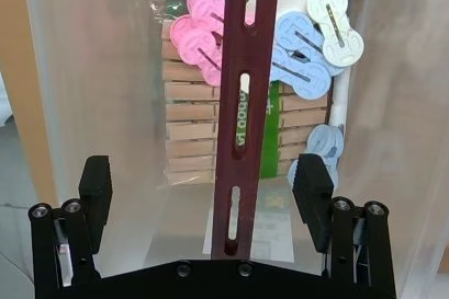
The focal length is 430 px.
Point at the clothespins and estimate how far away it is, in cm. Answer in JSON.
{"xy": [203, 30], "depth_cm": 26.0}
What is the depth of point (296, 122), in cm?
31.0
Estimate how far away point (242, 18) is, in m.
0.145
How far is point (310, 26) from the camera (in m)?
0.266
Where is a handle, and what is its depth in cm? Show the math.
Position in the image: (244, 58)
Endpoints: (222, 58), (270, 61)
Span in the image = sqrt((270 - 222)^2 + (61 - 58)^2) = 48 px
True span: about 1.7 cm
Distance from the camera = focal length * true span / span in the image = 430 * 1.7 / 48 = 15.2 cm
